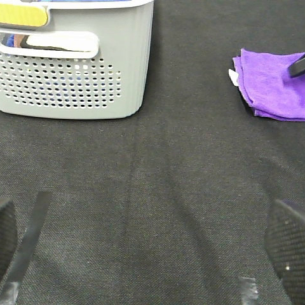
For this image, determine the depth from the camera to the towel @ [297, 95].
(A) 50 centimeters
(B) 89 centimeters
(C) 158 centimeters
A
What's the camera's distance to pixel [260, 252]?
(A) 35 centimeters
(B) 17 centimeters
A
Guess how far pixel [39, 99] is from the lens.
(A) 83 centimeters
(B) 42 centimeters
B
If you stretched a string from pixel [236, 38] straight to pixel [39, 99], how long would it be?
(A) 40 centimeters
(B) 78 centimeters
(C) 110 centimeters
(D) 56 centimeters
A
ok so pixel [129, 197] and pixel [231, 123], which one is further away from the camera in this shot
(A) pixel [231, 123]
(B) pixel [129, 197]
A
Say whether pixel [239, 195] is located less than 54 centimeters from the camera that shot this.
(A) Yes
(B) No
A
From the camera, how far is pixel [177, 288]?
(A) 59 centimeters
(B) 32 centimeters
B
